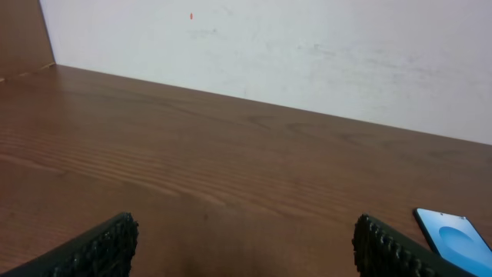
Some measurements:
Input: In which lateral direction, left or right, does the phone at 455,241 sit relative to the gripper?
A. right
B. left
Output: A. right
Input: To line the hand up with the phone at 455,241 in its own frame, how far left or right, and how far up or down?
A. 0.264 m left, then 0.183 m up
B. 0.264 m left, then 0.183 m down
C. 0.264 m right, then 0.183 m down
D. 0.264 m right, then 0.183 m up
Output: C. 0.264 m right, then 0.183 m down
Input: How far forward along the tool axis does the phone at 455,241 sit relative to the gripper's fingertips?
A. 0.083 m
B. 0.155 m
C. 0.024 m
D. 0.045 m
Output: B. 0.155 m
